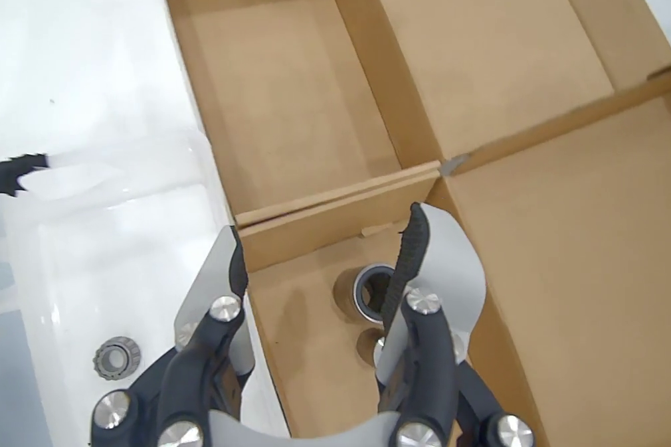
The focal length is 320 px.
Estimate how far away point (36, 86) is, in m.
0.329
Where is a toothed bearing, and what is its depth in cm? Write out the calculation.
Pixel: (113, 358)
Opposite edges: (95, 369), (138, 348)
Size in pixels = √((138 − 95)² + (369 − 348)²) = 48 px
Real size ≈ 4.0 cm
Distance from the camera = focal length × real size / size in pixels = 320 × 4.0 / 48 = 26.7 cm
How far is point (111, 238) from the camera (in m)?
0.313
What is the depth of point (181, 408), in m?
0.064
